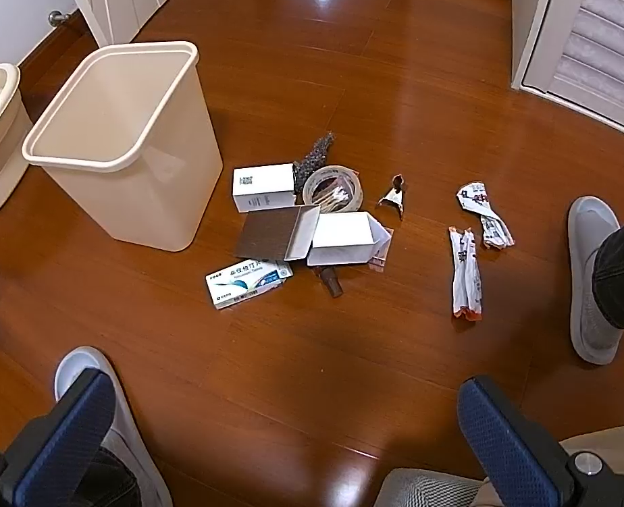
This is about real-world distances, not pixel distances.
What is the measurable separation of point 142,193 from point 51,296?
0.318m

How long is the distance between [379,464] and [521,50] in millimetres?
829

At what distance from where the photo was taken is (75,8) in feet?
3.248

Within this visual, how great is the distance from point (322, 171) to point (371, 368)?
1.032 feet

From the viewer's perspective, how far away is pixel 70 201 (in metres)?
0.732

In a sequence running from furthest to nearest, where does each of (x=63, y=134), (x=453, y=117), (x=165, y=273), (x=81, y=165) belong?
(x=453, y=117) > (x=165, y=273) > (x=63, y=134) > (x=81, y=165)

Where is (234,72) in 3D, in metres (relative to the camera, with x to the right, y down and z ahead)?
(-0.171, -0.410, 0.869)

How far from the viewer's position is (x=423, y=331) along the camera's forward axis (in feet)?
1.908

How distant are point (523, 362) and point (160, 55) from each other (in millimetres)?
704

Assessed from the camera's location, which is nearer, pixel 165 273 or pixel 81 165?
pixel 81 165

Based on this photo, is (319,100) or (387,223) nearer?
(387,223)

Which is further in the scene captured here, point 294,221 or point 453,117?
point 453,117

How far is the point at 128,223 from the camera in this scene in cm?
59.5

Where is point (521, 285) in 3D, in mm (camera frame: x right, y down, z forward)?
(335, 49, 604)

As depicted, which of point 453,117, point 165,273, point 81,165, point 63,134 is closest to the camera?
point 81,165

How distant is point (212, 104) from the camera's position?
820mm

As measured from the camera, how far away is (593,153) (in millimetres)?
725

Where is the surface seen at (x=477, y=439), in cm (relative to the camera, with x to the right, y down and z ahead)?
(4.5, 4.9, 9.8)

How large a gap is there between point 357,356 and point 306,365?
0.240ft

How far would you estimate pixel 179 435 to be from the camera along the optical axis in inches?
20.78

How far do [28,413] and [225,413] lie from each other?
1.166ft

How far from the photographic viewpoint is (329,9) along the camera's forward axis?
3.213 feet

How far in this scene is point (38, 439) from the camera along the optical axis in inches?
2.75
